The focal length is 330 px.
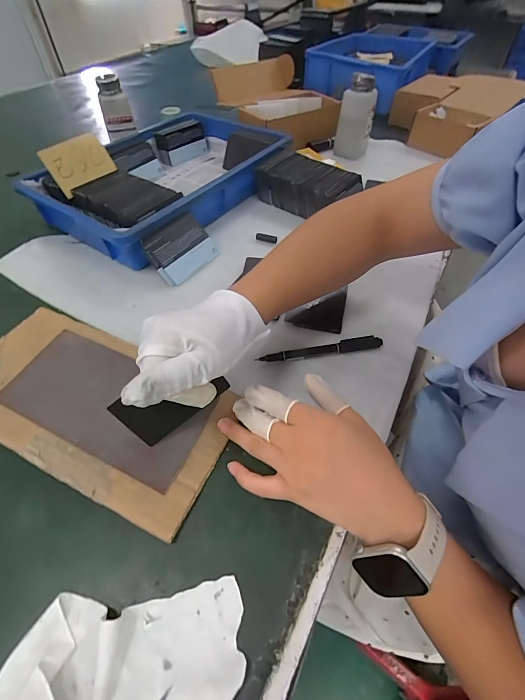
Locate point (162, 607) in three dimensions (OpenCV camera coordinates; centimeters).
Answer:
(-6.7, 17.2, 22.2)

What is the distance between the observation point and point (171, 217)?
16.67 inches

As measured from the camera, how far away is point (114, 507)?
0.253 m

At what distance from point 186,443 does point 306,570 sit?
133 millimetres

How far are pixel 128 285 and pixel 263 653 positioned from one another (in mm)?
382

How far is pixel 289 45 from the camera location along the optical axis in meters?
0.829

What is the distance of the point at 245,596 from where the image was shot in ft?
0.743

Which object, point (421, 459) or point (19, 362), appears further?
point (421, 459)

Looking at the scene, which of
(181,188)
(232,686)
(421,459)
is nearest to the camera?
(232,686)

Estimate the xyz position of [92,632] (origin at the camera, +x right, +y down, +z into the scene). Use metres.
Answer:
(-0.109, 0.180, 0.213)

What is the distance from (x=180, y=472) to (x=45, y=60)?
2.225 meters

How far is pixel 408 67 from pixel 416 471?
820mm

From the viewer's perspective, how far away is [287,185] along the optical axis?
0.488 m

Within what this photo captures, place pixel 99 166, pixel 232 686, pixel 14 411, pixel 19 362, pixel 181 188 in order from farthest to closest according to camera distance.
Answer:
pixel 181 188, pixel 99 166, pixel 19 362, pixel 14 411, pixel 232 686

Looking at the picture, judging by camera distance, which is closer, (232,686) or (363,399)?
(232,686)

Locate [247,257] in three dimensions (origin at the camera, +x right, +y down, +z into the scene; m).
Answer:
(-0.021, -0.125, 0.449)

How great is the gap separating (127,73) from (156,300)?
98.8 cm

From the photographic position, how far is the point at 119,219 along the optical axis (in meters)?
0.446

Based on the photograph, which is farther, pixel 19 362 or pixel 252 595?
pixel 19 362

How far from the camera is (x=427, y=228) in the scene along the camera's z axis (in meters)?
0.300

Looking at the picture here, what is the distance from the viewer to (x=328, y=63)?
29.41 inches

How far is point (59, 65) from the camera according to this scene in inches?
65.09

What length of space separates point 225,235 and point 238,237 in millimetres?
20
